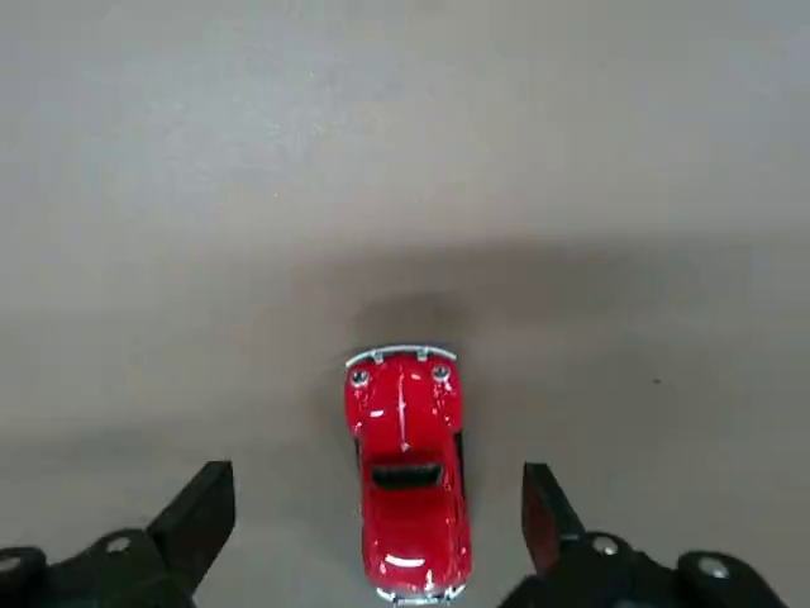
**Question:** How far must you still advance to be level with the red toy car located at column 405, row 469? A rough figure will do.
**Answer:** 2 cm

